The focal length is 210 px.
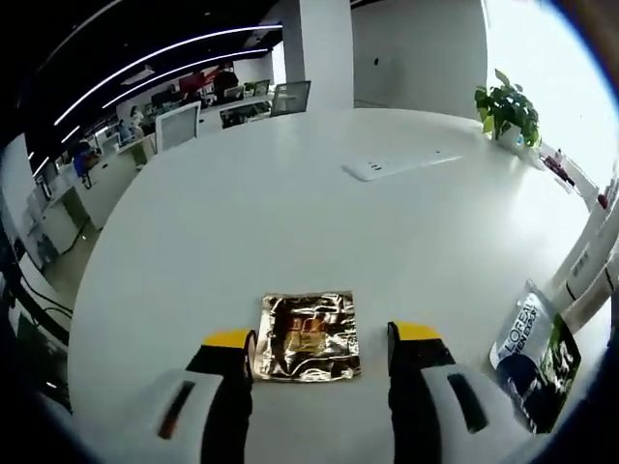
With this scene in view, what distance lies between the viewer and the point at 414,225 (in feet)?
0.62

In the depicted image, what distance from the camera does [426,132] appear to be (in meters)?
0.48

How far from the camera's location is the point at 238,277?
0.506 ft

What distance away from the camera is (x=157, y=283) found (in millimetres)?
148

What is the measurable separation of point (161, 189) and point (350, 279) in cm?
36.5

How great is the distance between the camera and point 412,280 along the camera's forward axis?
0.466ft

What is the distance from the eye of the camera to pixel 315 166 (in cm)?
29.7

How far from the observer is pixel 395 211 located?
0.21 metres

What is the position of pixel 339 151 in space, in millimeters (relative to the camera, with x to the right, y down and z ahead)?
(48, -144, 344)

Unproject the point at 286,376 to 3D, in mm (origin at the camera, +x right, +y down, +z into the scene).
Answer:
(-15, 85, 97)

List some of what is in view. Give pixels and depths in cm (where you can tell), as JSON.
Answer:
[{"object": "white table", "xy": [290, 213], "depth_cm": 21.3}, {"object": "flat white power strip", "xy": [404, 165], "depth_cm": 29.4}, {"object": "gold foil sachet", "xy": [308, 336], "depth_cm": 11.6}, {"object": "potted plant", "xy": [509, 104]}]

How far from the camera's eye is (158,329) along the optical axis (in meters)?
0.12

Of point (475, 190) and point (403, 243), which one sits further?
point (475, 190)

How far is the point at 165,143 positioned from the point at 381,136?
1.31 metres

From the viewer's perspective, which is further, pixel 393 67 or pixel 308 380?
pixel 393 67

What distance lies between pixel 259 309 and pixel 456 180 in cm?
32.7

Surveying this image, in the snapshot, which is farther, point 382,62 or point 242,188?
point 382,62

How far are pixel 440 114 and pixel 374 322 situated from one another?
54.00 inches
